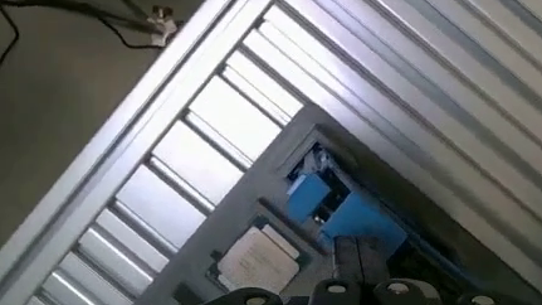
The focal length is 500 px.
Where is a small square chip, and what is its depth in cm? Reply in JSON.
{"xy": [254, 261], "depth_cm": 31.3}
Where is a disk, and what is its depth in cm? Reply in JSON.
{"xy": [326, 201], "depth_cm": 17.7}
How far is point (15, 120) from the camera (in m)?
1.16
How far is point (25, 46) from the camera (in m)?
1.16
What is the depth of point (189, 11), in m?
1.15
